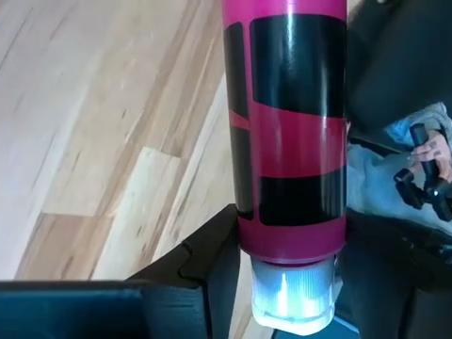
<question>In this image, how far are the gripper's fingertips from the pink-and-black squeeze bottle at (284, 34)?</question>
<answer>6.5 cm</answer>
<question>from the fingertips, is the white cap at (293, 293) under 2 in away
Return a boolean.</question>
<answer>True</answer>
